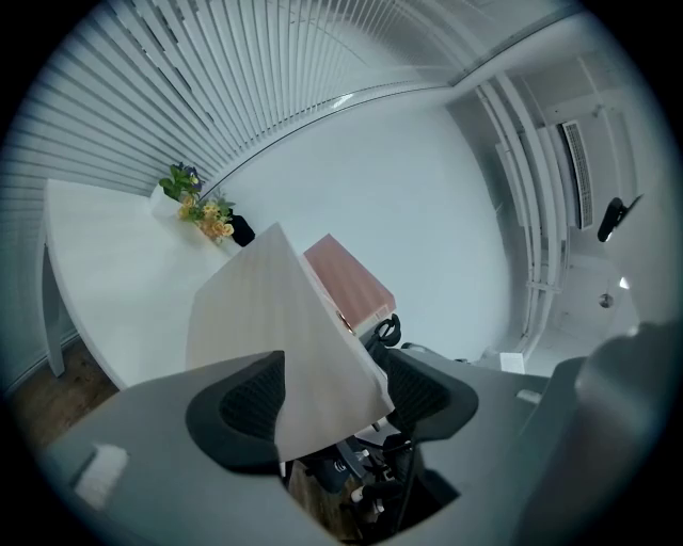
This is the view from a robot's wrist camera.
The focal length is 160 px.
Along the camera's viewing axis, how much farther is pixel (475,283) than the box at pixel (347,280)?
It's 0.988 m farther away.
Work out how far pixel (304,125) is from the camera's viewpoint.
Estimated at 0.489 m.
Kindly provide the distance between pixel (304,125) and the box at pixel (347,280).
Best guess: 0.633 m.
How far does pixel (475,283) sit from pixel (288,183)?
Straight line: 1.742 m.
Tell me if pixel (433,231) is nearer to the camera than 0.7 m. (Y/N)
N.
